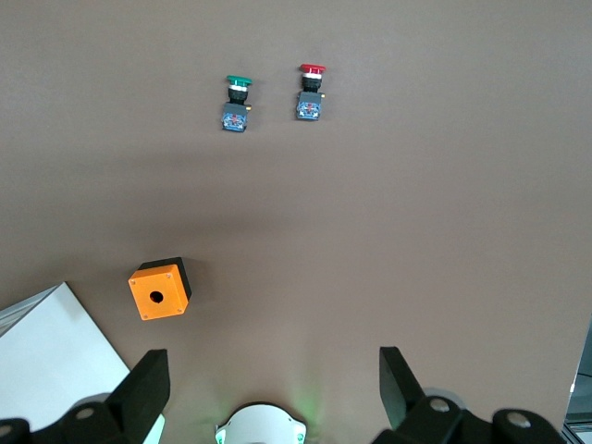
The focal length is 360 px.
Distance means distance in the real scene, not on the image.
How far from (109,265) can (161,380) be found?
0.557 metres

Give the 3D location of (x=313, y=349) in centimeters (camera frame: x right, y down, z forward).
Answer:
(2.9, 24.8, 70.6)

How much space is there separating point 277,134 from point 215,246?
22.1 cm

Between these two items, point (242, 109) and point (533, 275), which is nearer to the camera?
point (242, 109)

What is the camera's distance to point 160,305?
1.920 feet

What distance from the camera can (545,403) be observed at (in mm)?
785

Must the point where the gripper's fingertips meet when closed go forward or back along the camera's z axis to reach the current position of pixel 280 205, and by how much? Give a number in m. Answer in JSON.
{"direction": "forward", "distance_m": 0.446}

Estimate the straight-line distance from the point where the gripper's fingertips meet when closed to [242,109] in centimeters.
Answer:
44.3

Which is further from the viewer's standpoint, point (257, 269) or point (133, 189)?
point (257, 269)

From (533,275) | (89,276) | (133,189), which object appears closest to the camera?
(133,189)

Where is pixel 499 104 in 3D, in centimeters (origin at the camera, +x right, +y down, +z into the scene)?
(32.6, -19.4, 57.5)

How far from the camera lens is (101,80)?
0.534m

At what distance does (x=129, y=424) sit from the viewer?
0.116 metres

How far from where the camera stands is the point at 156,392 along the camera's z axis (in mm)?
138

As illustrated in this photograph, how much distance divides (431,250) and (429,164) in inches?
6.24

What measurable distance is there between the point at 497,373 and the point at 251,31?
80.7 centimetres

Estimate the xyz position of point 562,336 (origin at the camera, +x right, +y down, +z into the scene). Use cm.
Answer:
(54.5, 23.2, 73.0)

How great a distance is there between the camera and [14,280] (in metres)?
0.624

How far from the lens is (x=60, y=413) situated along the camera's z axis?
1.666 ft

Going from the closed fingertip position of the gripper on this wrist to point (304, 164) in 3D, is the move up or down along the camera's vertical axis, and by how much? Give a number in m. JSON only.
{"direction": "up", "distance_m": 0.157}

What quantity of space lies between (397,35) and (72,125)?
0.517 m

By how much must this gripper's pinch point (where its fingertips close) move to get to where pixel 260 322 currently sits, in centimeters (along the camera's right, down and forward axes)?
(-6.1, 12.8, 51.6)

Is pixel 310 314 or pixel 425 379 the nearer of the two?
pixel 310 314

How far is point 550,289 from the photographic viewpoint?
69.3 cm

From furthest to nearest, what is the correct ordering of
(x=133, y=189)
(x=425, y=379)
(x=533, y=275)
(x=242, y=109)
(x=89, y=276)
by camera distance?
(x=425, y=379) → (x=533, y=275) → (x=89, y=276) → (x=133, y=189) → (x=242, y=109)

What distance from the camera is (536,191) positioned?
62.7 cm

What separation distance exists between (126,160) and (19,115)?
16.5cm
